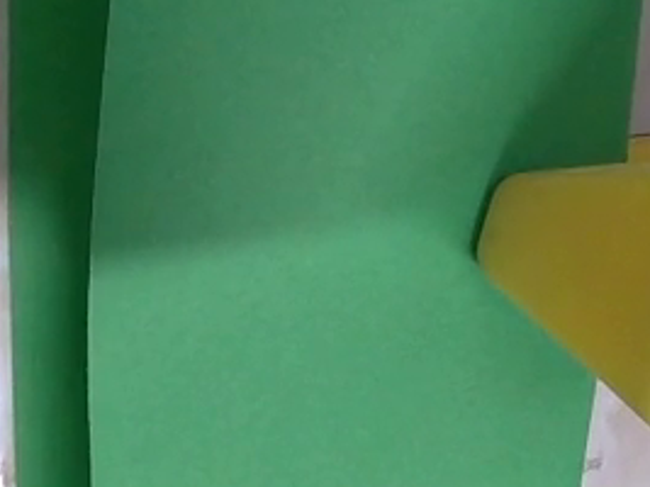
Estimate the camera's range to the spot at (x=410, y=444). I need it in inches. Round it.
6 in
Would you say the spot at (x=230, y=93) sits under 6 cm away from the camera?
nope
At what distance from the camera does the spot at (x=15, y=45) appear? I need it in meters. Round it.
0.11 m
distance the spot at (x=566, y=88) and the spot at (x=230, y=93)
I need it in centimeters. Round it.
6 cm
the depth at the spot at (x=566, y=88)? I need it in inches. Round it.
6 in
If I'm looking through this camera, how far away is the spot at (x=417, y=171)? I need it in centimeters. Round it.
14 cm
